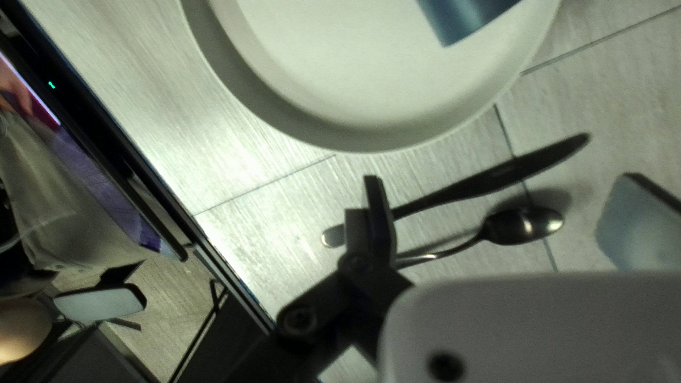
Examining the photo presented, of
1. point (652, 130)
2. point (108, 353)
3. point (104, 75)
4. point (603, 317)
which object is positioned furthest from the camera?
point (108, 353)

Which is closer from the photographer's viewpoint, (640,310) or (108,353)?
(640,310)

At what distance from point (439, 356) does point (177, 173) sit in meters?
0.352

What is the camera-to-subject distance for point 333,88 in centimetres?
30.2

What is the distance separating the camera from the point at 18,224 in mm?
772

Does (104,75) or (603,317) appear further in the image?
(104,75)

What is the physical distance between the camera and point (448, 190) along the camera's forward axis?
0.328 m

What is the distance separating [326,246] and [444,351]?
0.315m

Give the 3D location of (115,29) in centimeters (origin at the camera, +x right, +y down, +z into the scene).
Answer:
(-18.0, -13.1, 31.1)

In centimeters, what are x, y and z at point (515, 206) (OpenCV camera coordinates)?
(15.3, 1.5, 32.6)

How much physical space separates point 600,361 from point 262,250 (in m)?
0.359

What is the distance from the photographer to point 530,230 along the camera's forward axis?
0.313 metres

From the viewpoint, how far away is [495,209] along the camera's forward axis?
1.085 ft

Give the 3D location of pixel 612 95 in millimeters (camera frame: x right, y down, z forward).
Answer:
(197, -67, 271)

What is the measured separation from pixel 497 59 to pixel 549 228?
5.62 inches

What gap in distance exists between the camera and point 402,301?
0.082 metres

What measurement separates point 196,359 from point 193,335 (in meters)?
0.679

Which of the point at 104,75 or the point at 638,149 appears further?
the point at 104,75

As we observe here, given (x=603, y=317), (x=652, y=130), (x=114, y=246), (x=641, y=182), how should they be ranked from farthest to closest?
(x=114, y=246) > (x=652, y=130) > (x=641, y=182) > (x=603, y=317)

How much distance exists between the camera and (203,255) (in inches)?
16.63

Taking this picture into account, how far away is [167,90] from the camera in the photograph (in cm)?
33.1

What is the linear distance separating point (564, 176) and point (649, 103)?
0.073 m

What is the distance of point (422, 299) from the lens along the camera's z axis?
0.080m
